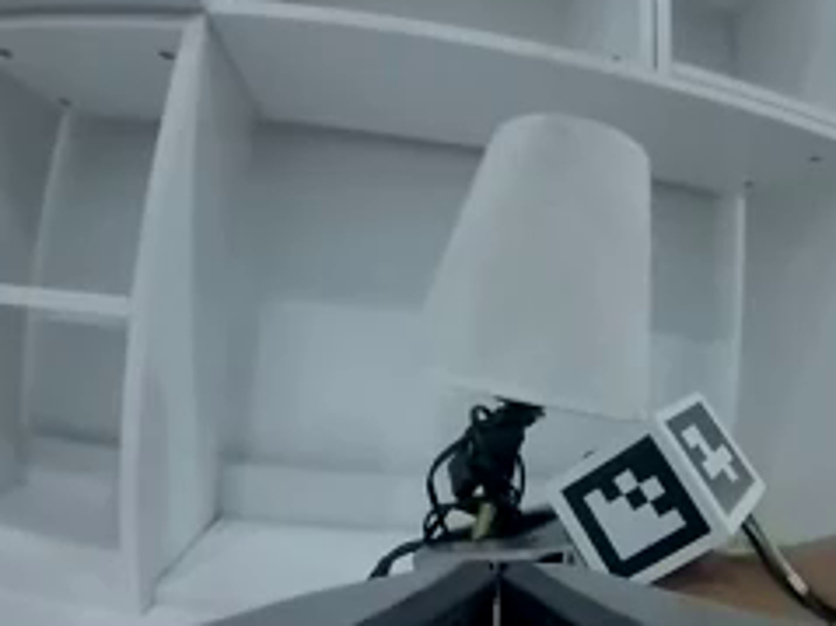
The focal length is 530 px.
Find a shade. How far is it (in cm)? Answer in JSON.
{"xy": [540, 302], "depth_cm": 26.0}
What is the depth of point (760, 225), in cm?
69.3
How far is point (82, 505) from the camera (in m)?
0.494
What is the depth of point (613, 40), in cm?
51.4
